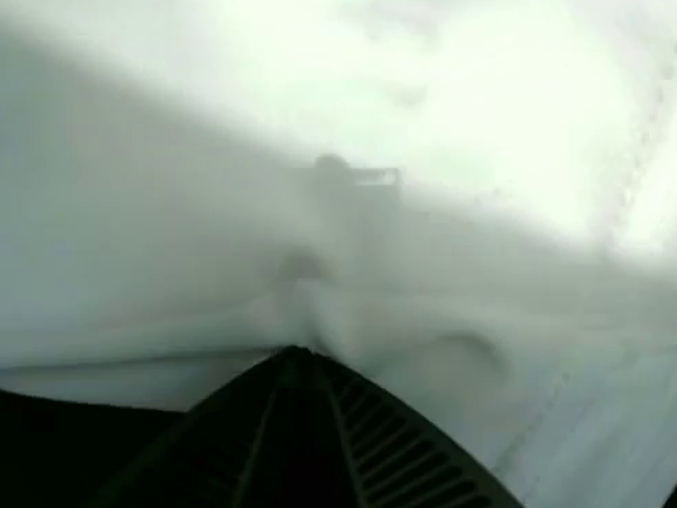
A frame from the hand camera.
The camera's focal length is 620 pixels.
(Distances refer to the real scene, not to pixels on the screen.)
> How long would a straight line from pixel x=450, y=386 to pixel x=106, y=218 be?
~8.5 centimeters
> How long would a straight line from pixel x=0, y=207 to pixel x=74, y=390 be?
~4.3 centimeters
> How long would a straight line from pixel x=515, y=161 to pixel x=439, y=393 be?
~5.6 centimeters
> How far off is pixel x=450, y=386 from whoever took this picture?
~14.4 centimeters
> the depth at pixel x=439, y=393?
~14.5 centimeters
> Work out how far pixel x=515, y=161 is from the camera's viewpoint.
~13.4 centimeters
> Which is farther away in this picture, pixel x=238, y=438 or pixel x=0, y=207?
pixel x=0, y=207
